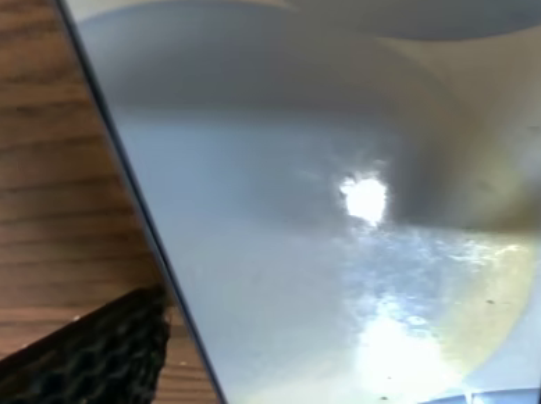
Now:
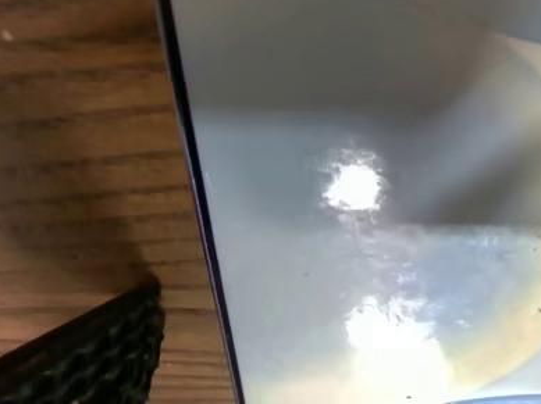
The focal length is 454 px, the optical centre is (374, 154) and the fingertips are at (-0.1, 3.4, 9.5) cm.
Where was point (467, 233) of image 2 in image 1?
[398, 229]
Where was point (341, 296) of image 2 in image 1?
[297, 297]
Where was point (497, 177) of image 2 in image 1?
[415, 171]
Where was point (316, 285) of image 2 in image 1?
[270, 287]
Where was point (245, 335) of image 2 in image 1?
[214, 342]
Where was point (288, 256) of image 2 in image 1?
[237, 258]
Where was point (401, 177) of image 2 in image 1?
[329, 176]
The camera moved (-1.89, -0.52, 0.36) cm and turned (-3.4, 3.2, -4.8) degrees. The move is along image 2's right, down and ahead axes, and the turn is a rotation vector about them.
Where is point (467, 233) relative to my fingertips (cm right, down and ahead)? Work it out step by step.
Match in image 1: (398, 229)
Lens distortion: small
Without the rotation = (398, 229) rotated by (3.4, -3.2, 4.8) degrees = (367, 202)
Shift in x = 367 − 467 = -100 px
Pixels from centre = 367 − 374 = -7 px
Depth = (focal length × move right − pixels from centre × move ahead) ÷ shift = (454 × (-1.89) − (-7) × 0.36) ÷ (-100) = (-858.06 − (-2.52)) ÷ (-100) = -855.54 ÷ (-100) = 8.6 cm
Right of the camera = (x − centre x) × depth ÷ focal length = (467 − 374) × 8.6 ÷ 454 = 1.8 cm
Down from the camera = (y − centre y) × depth ÷ focal length = (233 − 154) × 8.6 ÷ 454 = 1.5 cm
Offset = (right, down, depth) − fingertips = (1.8, 1.5, 8.6) − (-0.1, 3.4, 9.5) = (1.9, -1.9, -0.9) cm
Between the fingers? no
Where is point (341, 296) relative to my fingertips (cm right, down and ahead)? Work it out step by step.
Match in image 1: (297, 297)
Lens distortion: small
Without the rotation = (297, 297) rotated by (3.4, -3.2, 4.8) degrees = (262, 261)
Shift in x = 262 − 341 = -79 px
Pixels from centre = 262 − 374 = -112 px
Depth = (focal length × move right − pixels from centre × move ahead) ÷ shift = (454 × (-1.89) − (-112) × 0.36) ÷ (-79) = (-858.06 − (-40.32)) ÷ (-79) = -817.74 ÷ (-79) = 10.4 cm
Right of the camera = (x − centre x) × depth ÷ focal length = (341 − 374) × 10.4 ÷ 454 = -0.8 cm
Down from the camera = (y − centre y) × depth ÷ focal length = (296 − 154) × 10.4 ÷ 454 = 3.3 cm
Offset = (right, down, depth) − fingertips = (-0.8, 3.3, 10.4) − (-0.1, 3.4, 9.5) = (-0.7, -0.1, 0.9) cm
Between the fingers? maybe
